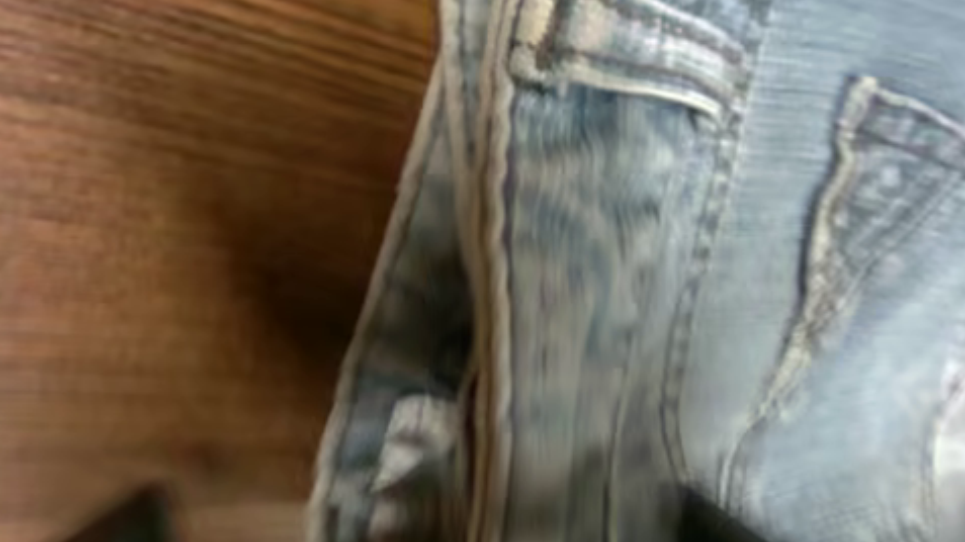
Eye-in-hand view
Operator: State the lateral offset of the pale blue denim garment at pixel column 753, row 100 with respect to the gripper tips.
(a) 7.1 cm left (b) 7.1 cm right
Robot: b
Operator: Looking through the wrist camera, do I go up or down to face the pale blue denim garment at pixel column 753, row 100 head-on?
(a) down (b) up
Robot: b
Operator: tcp to the pale blue denim garment at pixel column 753, row 100 along the approach axis, how far
(a) 4.4 cm (b) 7.1 cm (c) 2.7 cm
Robot: b
